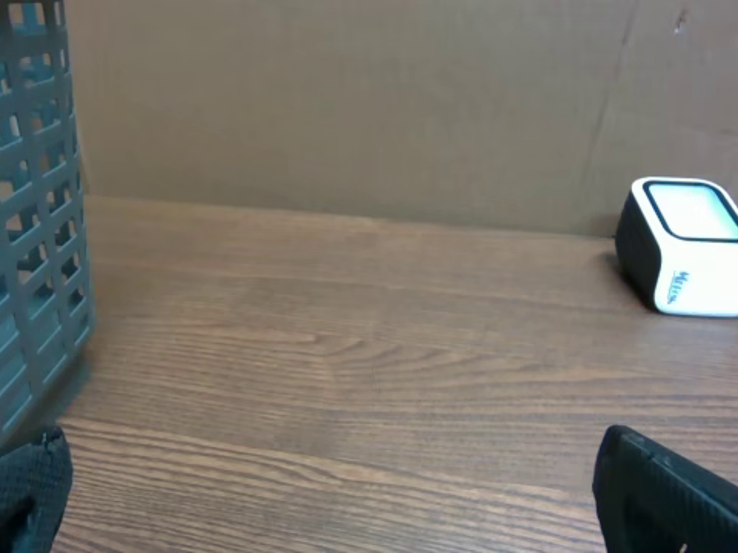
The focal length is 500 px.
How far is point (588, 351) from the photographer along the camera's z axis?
41.3cm

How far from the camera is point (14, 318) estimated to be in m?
0.24

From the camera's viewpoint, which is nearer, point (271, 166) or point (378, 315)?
point (378, 315)

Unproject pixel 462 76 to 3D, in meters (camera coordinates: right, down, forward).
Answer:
(0.099, -0.217, 0.550)

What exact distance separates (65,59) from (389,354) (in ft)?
0.95

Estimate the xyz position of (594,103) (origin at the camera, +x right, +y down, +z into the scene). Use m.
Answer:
(0.236, -0.182, 0.547)

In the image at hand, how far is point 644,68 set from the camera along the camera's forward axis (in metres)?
0.53

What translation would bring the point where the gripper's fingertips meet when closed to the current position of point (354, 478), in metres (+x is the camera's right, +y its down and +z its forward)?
(0.000, 0.084, 0.197)

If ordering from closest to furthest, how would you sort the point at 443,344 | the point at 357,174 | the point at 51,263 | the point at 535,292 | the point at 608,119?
the point at 51,263 < the point at 443,344 < the point at 535,292 < the point at 608,119 < the point at 357,174

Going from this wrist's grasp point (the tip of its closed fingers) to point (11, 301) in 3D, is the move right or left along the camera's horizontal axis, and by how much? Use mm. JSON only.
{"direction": "left", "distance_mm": 168}

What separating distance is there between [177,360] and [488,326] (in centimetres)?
25.5

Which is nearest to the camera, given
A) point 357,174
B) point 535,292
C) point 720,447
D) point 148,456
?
point 148,456

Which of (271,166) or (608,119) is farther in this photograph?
(271,166)

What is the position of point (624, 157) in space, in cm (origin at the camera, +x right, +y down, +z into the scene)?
(27.8, -13.0, 56.9)

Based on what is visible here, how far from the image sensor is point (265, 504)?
27.1cm

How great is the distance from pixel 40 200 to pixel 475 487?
288mm

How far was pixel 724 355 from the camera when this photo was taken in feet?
1.37

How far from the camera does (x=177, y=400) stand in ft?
1.09

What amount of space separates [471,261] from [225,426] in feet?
1.03

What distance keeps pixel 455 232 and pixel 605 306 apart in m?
0.19

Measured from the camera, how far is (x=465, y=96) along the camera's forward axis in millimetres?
559

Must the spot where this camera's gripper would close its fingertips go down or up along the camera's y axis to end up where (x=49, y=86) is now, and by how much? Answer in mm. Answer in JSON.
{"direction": "up", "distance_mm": 133}

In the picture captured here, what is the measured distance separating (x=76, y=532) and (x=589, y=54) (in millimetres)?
590

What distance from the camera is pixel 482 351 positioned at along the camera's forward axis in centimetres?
40.4

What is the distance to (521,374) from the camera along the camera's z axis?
383 mm

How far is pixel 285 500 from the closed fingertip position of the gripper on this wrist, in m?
0.20

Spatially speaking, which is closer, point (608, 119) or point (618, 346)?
point (618, 346)
